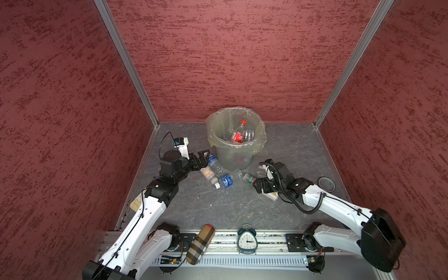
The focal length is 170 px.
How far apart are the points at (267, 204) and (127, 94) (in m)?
0.967
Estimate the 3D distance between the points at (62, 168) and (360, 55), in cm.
137.4
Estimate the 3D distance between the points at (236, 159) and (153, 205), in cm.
52.6
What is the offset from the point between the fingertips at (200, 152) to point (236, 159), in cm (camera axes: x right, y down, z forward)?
16.6, 5.5, 18.0
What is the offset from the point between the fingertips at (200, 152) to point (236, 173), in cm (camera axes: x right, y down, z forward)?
17.1, 12.7, 15.6
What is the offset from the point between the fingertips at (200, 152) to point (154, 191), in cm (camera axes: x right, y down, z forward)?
-10.4, 10.4, -23.6
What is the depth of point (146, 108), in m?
1.149
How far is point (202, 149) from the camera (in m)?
1.094
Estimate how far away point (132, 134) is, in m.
0.990
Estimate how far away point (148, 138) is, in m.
1.217
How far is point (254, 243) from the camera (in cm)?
72.3
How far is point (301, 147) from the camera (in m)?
1.108
